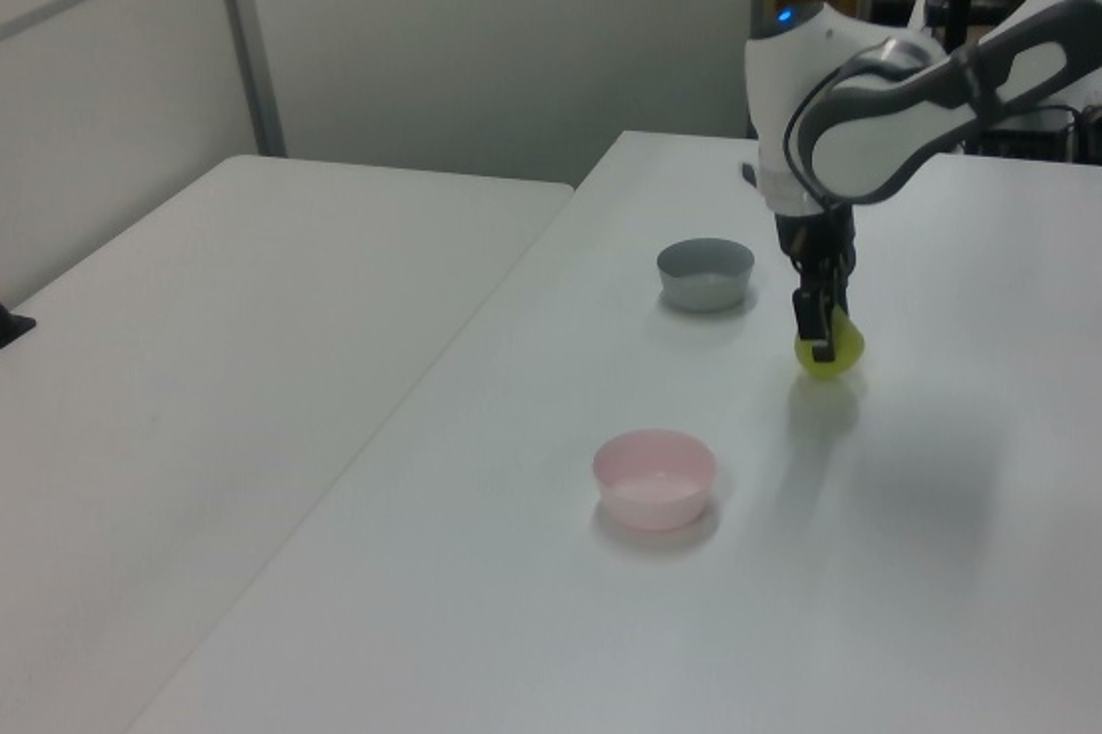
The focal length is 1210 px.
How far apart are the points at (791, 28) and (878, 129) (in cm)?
14.5
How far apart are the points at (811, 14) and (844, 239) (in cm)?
22.1
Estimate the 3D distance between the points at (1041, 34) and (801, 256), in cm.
34.0
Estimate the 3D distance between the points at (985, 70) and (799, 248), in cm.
29.5
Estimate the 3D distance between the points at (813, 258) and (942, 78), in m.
0.27
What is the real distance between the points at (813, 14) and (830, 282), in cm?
27.0
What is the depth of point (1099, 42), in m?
0.89
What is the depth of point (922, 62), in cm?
103.3
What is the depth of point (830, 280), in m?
1.22
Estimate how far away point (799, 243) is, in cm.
118.4
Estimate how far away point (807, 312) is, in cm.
120.2
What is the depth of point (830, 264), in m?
1.22
